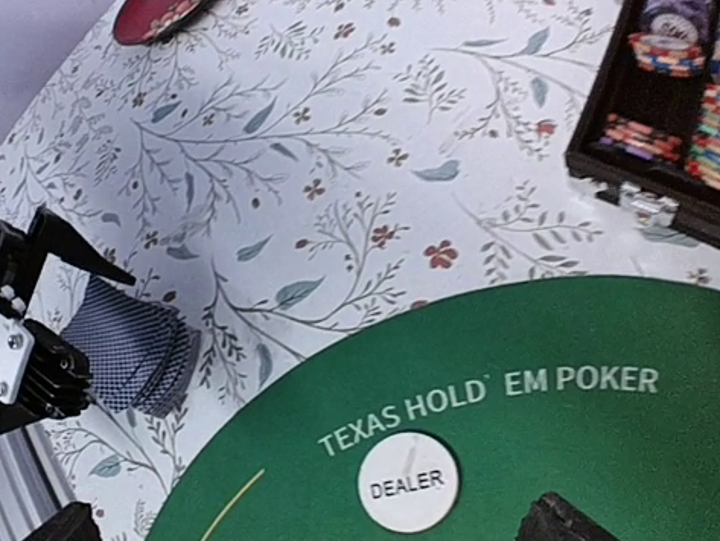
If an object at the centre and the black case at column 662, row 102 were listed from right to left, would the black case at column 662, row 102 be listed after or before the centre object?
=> Before.
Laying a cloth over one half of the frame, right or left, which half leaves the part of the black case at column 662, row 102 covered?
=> Right.
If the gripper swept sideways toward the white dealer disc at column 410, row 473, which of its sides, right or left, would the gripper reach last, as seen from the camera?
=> Right.
